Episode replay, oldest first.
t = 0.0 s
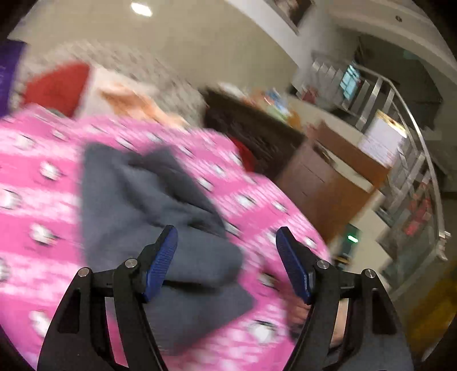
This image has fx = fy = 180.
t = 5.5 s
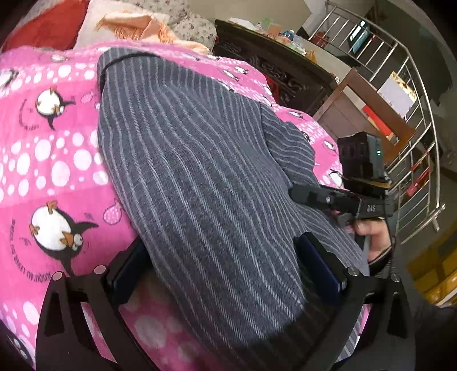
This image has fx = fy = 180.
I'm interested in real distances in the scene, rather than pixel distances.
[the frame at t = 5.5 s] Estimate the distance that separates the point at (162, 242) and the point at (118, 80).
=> 0.14 m
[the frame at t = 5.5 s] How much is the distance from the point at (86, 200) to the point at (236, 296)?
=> 0.11 m
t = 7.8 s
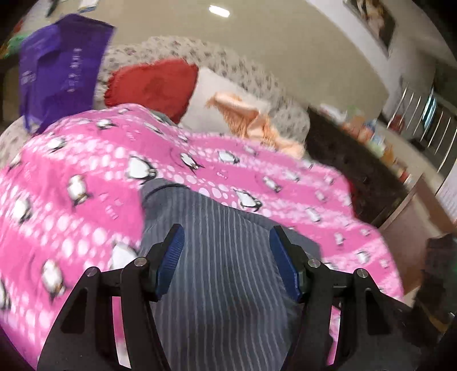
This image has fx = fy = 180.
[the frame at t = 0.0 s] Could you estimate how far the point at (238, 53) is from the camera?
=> 1.27 m
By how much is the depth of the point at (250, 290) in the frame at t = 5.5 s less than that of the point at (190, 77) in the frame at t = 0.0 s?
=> 1.12 m
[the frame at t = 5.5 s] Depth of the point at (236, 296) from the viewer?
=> 0.07 m
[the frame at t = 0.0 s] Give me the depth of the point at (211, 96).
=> 1.29 m
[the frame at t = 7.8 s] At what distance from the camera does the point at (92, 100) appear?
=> 0.40 m
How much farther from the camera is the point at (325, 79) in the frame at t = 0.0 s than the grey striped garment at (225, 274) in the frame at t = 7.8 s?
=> 1.92 m
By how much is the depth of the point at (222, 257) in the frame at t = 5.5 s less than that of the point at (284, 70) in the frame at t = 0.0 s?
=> 1.58 m
